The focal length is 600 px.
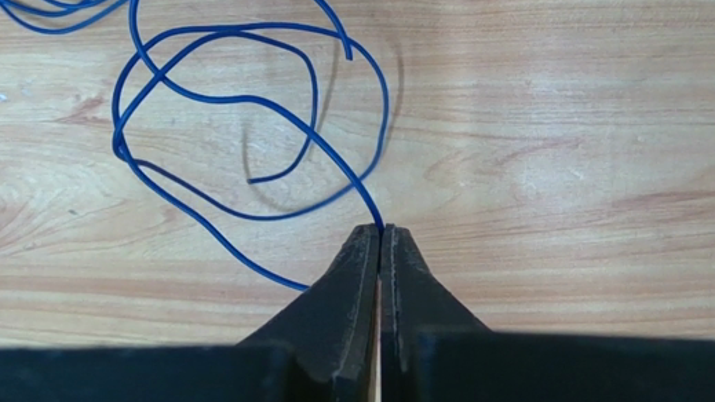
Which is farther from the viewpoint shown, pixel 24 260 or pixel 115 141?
pixel 24 260

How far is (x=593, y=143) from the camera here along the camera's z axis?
0.707 feet

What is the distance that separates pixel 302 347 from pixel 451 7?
0.540 ft

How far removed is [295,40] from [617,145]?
0.126 metres

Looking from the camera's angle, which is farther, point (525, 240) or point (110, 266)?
point (110, 266)

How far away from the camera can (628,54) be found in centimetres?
20.5

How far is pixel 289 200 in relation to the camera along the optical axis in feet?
0.785

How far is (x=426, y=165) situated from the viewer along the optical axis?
0.745ft

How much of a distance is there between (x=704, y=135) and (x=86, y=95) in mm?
238

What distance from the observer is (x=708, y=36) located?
0.652ft

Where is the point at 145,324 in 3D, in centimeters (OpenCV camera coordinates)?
(-9.3, 5.4, 26.6)

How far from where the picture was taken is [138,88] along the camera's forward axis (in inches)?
9.26

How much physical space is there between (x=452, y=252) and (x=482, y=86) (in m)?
0.067

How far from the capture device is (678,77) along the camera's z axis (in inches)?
8.04

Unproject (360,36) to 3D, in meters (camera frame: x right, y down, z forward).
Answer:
(0.001, -0.061, 0.217)

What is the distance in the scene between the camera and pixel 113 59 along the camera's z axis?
23.3cm

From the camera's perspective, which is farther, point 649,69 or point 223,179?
point 223,179

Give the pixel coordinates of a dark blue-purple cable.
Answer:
[345,185]
